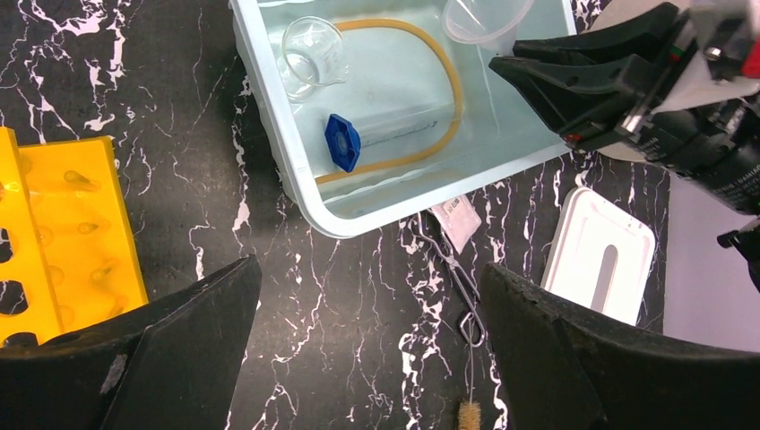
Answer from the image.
fingertip-to-blue cap lateral offset: left 1 inch
the tan rubber tube L/R of the fingertips: right
the small white tag side relative to gripper (left/right): right
the blue cap depth along approach from the jaw tips: 9 inches
fingertips to the tan rubber tube along approach axis: 14 inches
